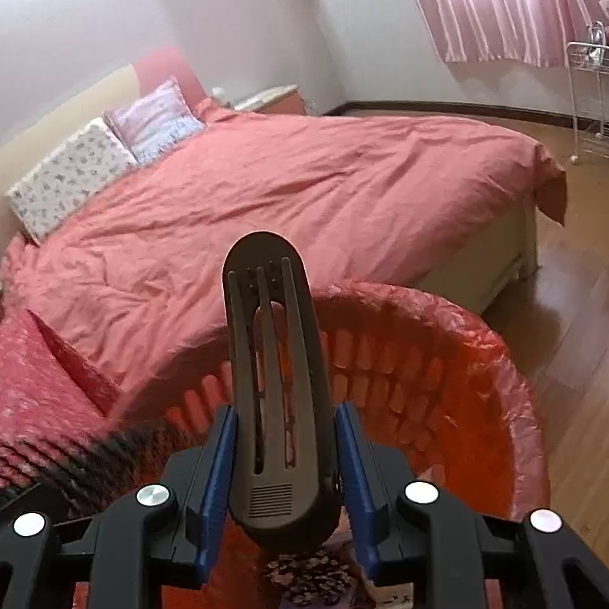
- For my lab report, what is the width of the dark hair clip at pixel (276, 386)? Round it.
- 1 inch
- Measure how far the dark hair clip at pixel (276, 386) and the orange basket at pixel (493, 359) are from each other.
A: 19 inches
B: 2 inches
C: 5 inches
D: 9 inches
- C
